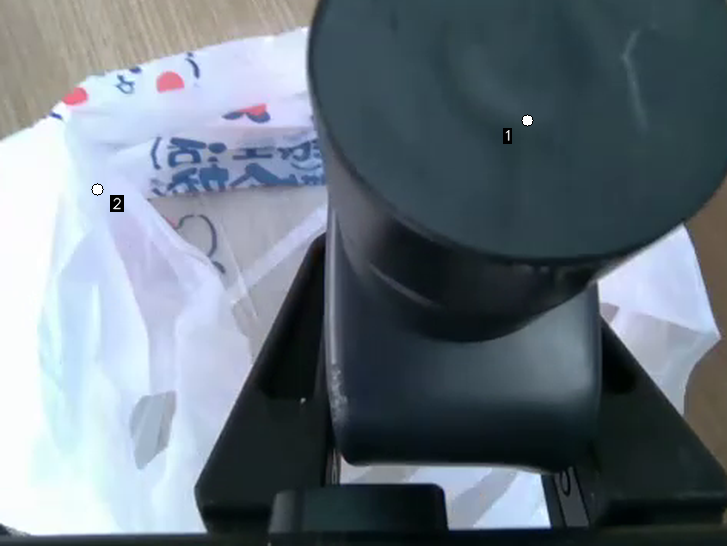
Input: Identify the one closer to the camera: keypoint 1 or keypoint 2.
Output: Keypoint 1 is the nearer one.
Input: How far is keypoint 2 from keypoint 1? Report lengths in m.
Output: About 0.184 m apart.
